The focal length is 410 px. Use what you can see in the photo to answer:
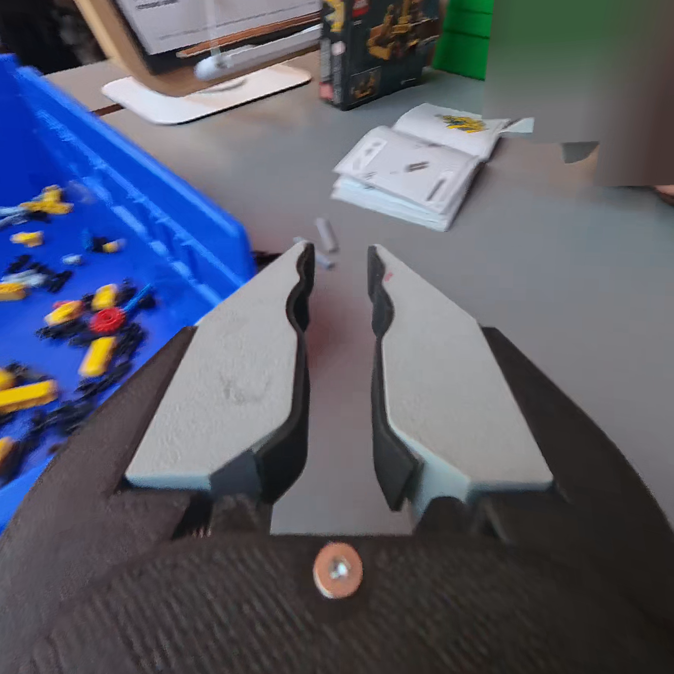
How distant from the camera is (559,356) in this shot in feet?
0.789

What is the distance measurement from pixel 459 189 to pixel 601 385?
0.596 ft

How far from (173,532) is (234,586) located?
14 millimetres

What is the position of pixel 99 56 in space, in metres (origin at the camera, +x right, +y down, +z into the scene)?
(-1.039, -1.232, 1.659)

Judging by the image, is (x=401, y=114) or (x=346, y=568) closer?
(x=346, y=568)

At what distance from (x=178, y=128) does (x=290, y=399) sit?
44.5 centimetres

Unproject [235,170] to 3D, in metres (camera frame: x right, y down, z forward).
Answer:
(-0.094, -0.156, 0.364)

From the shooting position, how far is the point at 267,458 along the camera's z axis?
72 millimetres

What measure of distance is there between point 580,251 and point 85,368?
1.095 feet

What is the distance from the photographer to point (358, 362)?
237mm

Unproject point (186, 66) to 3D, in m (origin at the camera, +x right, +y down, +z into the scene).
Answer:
(-0.135, -0.244, 0.340)

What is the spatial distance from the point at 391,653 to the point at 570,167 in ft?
1.438

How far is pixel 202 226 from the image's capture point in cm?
16.5

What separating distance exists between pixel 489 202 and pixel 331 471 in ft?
0.853

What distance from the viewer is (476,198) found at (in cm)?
33.9

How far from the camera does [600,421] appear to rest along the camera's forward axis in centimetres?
21.6

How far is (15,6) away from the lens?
1.265 meters

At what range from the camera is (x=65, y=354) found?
23.4 centimetres

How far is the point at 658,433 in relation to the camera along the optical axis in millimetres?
211
